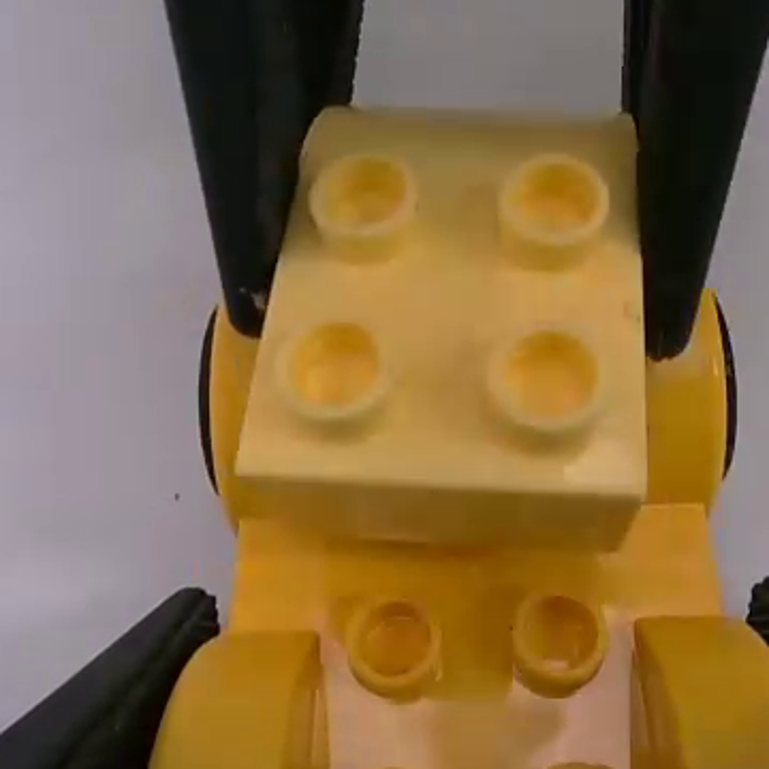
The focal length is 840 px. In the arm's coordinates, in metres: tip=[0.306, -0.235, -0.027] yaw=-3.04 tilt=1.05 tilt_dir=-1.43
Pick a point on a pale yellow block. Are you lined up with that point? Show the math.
Pale yellow block: at (426, 466)
Spot straight below the gripper: (484, 633)
Gap right in the picture ≈ -0.001 m
Gap up in the picture ≈ 0.005 m
Picture right, in the arm's axes = (cos(yaw), sin(yaw)) = (cos(-3.04), sin(-3.04)) = (-0.995, -0.101)
Picture up, in the arm's axes = (-sin(yaw), cos(yaw)) = (0.101, -0.995)
Move = gap right * picture right + gap up * picture up = -0.001 * (-0.995, -0.101) + 0.005 * (0.101, -0.995) = (0.002, -0.005) m
New position = tip + move = (0.306, -0.235) + (0.002, -0.005) = (0.308, -0.240) m
Distance to move = sqrt(0.002^2 + (-0.005)^2) = 0.005 m
Lined up (within 0.02 m)? 0.005 < 0.02, so yes
